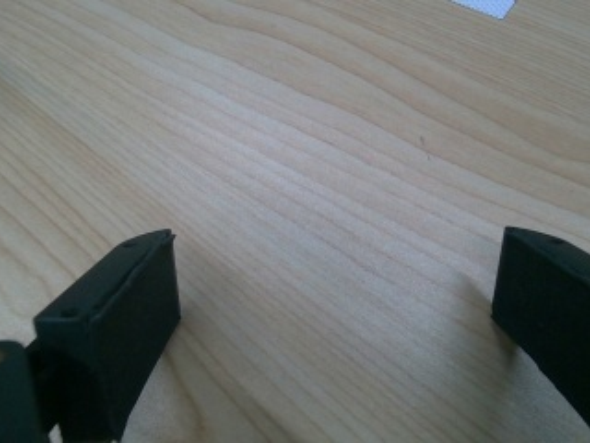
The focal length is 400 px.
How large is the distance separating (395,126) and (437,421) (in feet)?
0.281

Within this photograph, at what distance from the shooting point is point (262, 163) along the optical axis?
123 mm

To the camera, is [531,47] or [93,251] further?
[531,47]

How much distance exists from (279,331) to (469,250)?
5.7 centimetres

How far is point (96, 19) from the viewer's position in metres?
0.156

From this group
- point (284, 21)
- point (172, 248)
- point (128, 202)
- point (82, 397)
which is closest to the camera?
point (82, 397)

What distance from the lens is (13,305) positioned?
0.341 ft

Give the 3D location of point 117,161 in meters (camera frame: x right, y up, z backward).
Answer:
(-0.054, 0.018, -0.123)

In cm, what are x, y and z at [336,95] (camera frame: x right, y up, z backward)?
(1.4, 4.3, -13.6)

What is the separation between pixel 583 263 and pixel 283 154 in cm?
8.2

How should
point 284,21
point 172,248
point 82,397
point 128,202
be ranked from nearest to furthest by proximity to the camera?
point 82,397
point 172,248
point 128,202
point 284,21

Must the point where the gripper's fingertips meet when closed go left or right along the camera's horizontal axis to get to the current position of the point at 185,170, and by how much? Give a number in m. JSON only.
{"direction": "left", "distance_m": 0.044}

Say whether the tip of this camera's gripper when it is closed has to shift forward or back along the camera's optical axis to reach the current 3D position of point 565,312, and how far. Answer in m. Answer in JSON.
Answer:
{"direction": "back", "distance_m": 0.042}

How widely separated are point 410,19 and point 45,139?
0.453 feet

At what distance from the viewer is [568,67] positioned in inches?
5.58

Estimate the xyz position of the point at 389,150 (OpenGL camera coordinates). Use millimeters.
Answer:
(30, 22, -124)

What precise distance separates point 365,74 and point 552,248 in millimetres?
89

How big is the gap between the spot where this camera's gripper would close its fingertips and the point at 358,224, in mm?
10

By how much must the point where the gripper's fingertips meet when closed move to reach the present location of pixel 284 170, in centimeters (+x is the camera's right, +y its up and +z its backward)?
(-1.4, 2.2, -1.0)

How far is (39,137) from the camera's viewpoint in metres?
0.128

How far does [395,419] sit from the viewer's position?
92 millimetres

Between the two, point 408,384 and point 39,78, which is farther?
point 39,78

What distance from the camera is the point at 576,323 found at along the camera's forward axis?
68mm

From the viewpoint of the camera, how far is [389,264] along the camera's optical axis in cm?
11.0

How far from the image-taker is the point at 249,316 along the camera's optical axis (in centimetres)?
10.5

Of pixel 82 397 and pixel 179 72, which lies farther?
pixel 179 72

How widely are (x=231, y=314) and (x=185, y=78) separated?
8.5cm
